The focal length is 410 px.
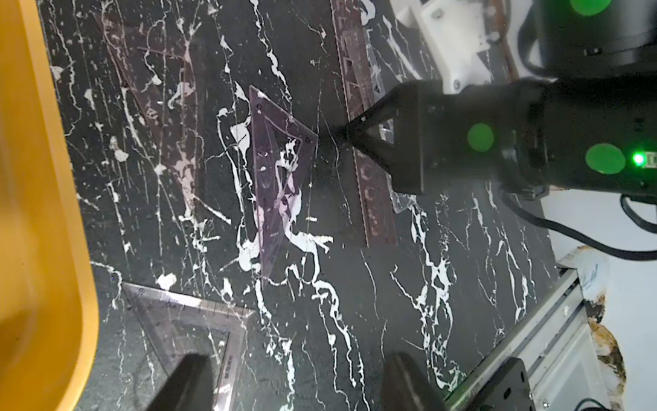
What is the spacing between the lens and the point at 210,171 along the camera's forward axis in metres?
0.258

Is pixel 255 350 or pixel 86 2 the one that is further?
pixel 255 350

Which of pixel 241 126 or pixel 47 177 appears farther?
pixel 241 126

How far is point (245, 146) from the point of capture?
27.6 centimetres

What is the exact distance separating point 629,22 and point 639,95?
31 millimetres

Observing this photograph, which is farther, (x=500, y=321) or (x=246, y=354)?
(x=500, y=321)

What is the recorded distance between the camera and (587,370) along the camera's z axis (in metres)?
0.581

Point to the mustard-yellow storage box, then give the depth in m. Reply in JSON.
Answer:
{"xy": [49, 142], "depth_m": 0.146}

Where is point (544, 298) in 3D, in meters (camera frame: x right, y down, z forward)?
(0.262, 0.102, 0.536)

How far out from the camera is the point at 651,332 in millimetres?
571

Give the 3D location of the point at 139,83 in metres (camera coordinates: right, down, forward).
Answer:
(-0.115, -0.069, 0.230)

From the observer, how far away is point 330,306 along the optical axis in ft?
1.037

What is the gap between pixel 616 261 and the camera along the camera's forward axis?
570 mm

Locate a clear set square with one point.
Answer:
(198,330)

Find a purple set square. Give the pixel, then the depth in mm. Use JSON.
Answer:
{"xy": [280, 174], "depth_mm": 293}

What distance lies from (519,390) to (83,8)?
0.501 meters

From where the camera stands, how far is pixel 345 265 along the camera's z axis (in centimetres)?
32.8

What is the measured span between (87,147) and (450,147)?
0.215 metres

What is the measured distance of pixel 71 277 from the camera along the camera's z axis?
0.510ft

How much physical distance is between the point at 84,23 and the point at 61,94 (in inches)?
1.65
